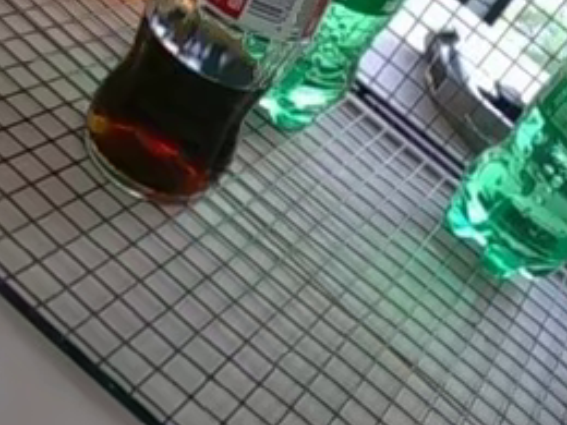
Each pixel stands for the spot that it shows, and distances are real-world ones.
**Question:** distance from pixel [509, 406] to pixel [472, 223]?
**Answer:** That's roughly 92 mm.

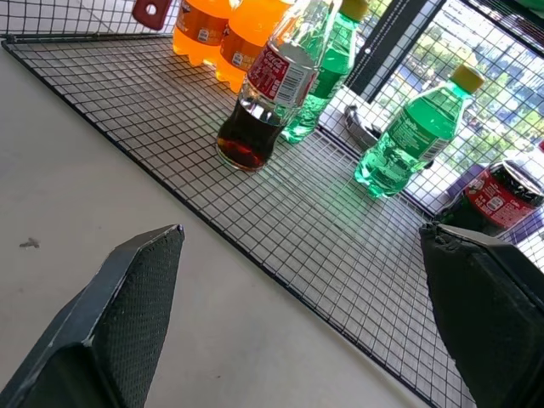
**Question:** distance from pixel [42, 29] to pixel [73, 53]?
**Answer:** That's roughly 34 mm.

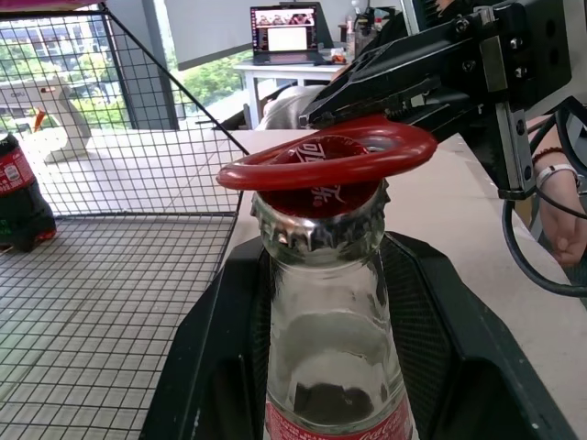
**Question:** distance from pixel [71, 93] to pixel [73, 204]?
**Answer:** That's roughly 204 mm.

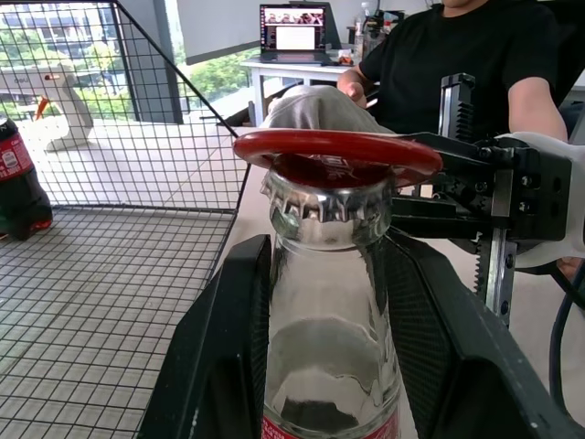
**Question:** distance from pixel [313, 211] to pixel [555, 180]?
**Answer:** That's roughly 117 mm.

